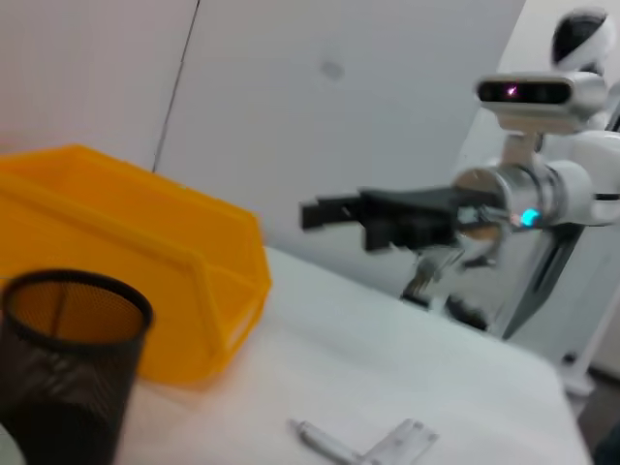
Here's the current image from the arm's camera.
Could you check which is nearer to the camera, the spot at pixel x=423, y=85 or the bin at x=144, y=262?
Should be the bin at x=144, y=262.
